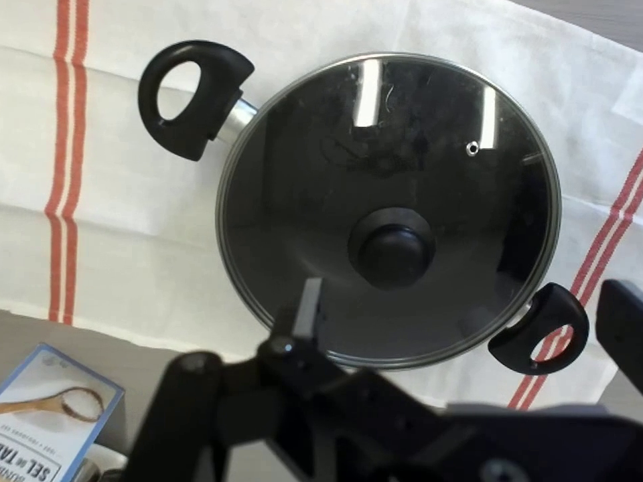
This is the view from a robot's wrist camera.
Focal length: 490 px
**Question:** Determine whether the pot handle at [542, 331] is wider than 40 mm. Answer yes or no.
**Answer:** Yes.

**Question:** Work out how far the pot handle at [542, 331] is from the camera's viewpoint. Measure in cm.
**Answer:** Looks like 40 cm.

